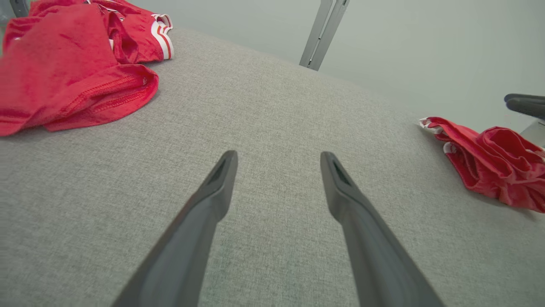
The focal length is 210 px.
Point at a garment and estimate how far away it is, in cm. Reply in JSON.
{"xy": [489, 166], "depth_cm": 23.0}
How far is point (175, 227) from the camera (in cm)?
6.5
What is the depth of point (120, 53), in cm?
21.3
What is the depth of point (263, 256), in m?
0.149
